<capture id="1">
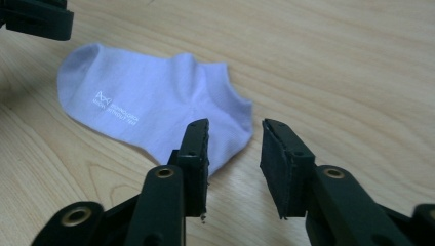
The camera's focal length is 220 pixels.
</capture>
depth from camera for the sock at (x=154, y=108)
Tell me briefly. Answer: I'd estimate 16.4 cm.
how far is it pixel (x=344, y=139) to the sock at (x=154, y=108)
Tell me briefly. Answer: Looks like 12.8 cm.
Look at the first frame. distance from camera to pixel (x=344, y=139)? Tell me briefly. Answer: I'd say 13.2 cm.
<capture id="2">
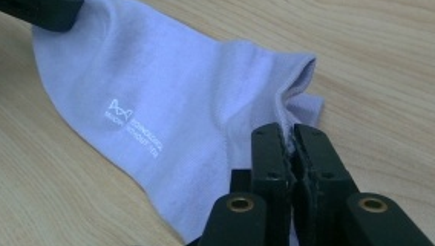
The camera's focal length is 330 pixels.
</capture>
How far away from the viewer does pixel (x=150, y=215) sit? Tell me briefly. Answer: Maybe 15.8 cm.
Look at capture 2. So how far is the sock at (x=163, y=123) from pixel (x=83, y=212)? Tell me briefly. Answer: Roughly 5.7 cm in a straight line.
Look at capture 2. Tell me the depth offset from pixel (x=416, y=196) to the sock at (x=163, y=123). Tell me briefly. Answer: The gap is 3.8 cm.
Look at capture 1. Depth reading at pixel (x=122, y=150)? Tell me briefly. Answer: 15.4 cm from the camera.
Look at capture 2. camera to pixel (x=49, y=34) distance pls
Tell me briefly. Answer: Pixel (x=49, y=34) sits about 20.1 cm away.
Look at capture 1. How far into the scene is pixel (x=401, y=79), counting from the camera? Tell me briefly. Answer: Maybe 14.7 cm.
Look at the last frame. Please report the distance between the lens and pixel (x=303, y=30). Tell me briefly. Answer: It's roughly 19.2 cm from the lens.
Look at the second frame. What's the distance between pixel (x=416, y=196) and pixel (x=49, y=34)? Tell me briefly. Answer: About 20.9 cm, straight-line.
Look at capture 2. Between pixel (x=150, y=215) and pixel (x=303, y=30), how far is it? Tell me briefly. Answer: roughly 13.2 cm
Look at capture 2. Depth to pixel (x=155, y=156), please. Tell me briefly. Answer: Depth: 16.8 cm.
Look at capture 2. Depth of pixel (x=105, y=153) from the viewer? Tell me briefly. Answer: 17.9 cm.
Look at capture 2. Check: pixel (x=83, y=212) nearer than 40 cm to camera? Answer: yep
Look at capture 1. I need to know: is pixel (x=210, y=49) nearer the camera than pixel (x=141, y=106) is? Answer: nope
